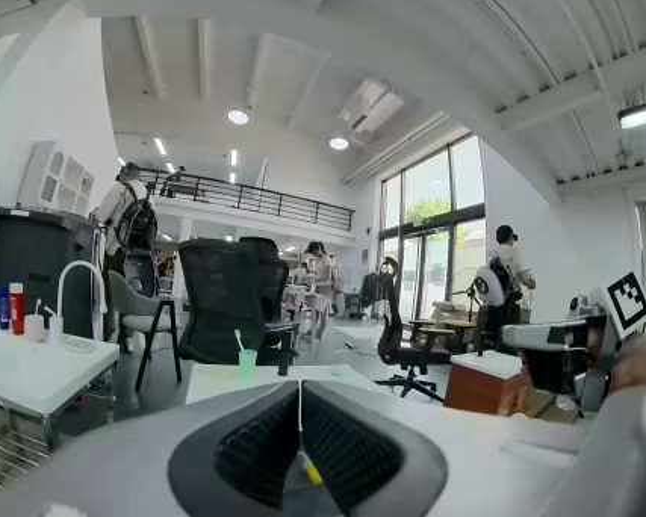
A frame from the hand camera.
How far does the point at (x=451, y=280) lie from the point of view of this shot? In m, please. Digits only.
4.6
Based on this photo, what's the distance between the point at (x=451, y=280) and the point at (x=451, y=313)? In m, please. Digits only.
0.9
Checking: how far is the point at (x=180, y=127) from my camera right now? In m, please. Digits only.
5.6
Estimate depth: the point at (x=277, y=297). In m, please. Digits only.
1.6
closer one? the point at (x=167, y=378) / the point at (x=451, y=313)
point at (x=167, y=378)
